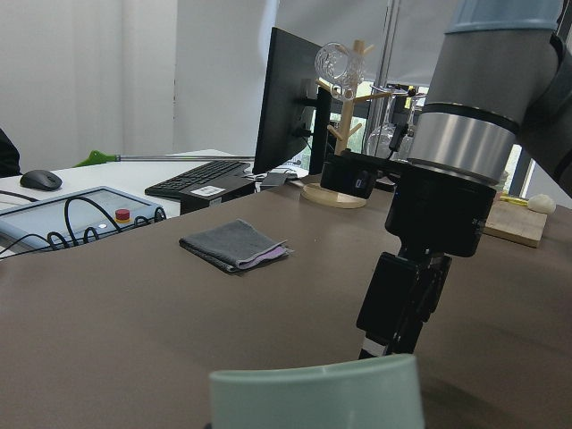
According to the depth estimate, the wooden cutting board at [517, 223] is 88 cm from the camera.
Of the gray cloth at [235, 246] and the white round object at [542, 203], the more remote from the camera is the white round object.
